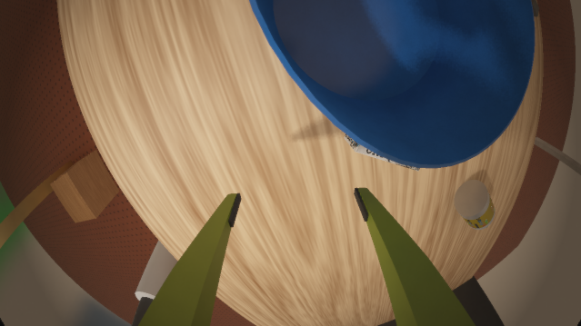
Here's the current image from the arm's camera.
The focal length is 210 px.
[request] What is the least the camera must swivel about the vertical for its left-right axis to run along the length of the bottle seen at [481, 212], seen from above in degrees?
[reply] 35 deg
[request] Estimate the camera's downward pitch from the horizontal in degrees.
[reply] 61 deg
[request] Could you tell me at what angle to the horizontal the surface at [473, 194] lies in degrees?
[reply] 90 deg
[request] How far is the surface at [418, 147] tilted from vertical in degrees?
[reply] 2 deg
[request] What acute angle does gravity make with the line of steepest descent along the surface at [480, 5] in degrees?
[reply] 5 deg
